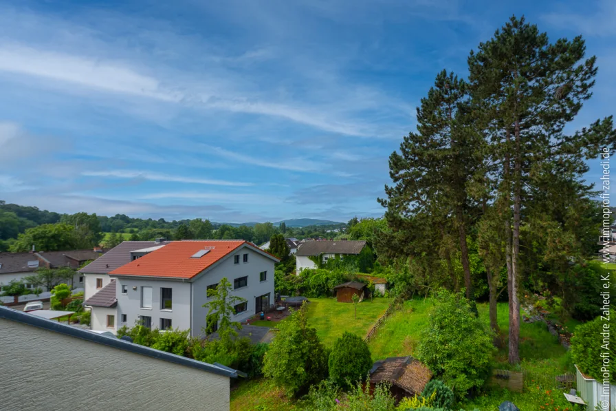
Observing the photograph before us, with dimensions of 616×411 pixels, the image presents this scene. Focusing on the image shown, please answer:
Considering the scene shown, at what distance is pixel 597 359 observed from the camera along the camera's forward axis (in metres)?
10.1

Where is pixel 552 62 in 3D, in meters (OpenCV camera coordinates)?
(10.77, -6.27, 13.48)

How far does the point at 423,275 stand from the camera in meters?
19.2

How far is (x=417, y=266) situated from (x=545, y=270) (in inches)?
254

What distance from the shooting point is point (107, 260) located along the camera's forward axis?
31.2 metres

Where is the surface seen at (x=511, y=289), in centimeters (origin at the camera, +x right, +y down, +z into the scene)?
(995, 409, 1494)

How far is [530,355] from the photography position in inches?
621

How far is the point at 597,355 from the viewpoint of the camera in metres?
10.1

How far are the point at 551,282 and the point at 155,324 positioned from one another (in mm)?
24454

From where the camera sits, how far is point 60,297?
3388 cm

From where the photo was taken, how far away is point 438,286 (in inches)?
774

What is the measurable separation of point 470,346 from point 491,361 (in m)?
2.39

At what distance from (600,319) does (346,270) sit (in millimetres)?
32777

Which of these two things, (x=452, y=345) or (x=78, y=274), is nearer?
(x=452, y=345)

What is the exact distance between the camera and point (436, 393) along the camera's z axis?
444 inches

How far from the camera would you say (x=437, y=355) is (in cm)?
1210

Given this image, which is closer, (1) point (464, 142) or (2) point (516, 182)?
(2) point (516, 182)

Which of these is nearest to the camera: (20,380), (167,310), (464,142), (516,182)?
(20,380)

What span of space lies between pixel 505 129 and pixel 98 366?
17.3 meters

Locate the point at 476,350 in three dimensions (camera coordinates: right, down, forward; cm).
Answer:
(648, 554, 1175)

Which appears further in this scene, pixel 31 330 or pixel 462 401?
pixel 462 401

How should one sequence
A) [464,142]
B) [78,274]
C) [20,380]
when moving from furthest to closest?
[78,274] > [464,142] > [20,380]

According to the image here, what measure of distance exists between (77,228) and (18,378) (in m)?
95.5
